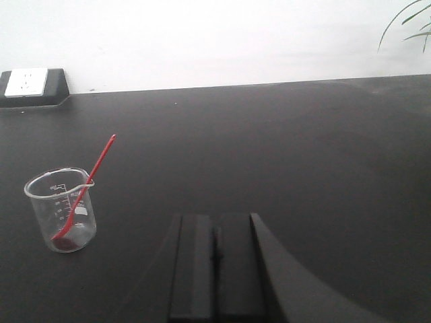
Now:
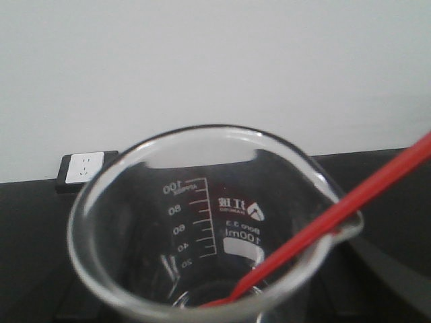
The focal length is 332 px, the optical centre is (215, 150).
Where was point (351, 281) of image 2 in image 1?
on the gripper
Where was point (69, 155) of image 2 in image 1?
[9, 71]
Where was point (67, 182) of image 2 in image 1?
[6, 95]
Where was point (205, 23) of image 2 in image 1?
out of view
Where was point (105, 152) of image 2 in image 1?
[49, 69]
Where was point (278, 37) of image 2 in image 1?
out of view
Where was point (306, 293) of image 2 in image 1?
on the gripper
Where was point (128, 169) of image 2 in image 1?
moved
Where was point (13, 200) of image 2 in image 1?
out of view
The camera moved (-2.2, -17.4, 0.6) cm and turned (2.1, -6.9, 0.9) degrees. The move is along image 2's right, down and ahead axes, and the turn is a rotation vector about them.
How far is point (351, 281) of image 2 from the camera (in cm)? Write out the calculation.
In image 1: it moves with the camera, so can't triangulate
Estimated depth ≈ 8.6 cm
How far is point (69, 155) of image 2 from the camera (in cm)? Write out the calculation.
In image 1: (9, 71)
Lens distortion: small
Corrected for the turn = (9, 71) rotated by (-2.1, 6.9, -0.9) degrees = (61, 91)
Parallax in y = 91 − 155 = -64 px
Pixels from centre = 91 − 150 = -59 px
Depth = (focal length × move down − pixels from centre × move ahead) / parallax = (332 × (-17.4) − (-59) × 0.6) / (-64) = (-5776.8 − (-35.4)) / (-64) = -5741.4 / (-64) = 89.7 cm
